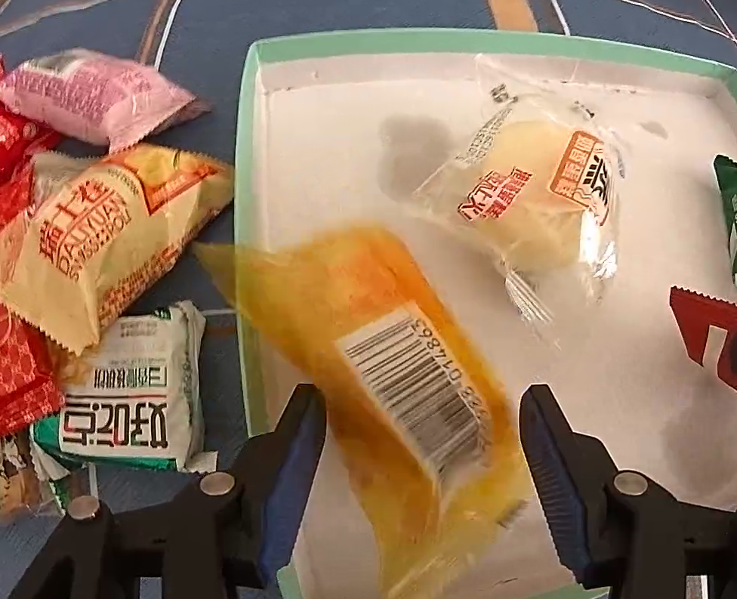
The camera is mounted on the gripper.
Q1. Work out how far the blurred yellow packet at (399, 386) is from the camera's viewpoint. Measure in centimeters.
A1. 11.1

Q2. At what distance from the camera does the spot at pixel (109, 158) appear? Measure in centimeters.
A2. 14.1

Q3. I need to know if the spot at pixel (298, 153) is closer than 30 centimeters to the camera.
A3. yes

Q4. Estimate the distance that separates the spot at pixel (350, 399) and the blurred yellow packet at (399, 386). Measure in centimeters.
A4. 1.2

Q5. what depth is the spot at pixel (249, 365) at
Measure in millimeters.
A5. 131

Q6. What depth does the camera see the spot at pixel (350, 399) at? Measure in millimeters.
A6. 111

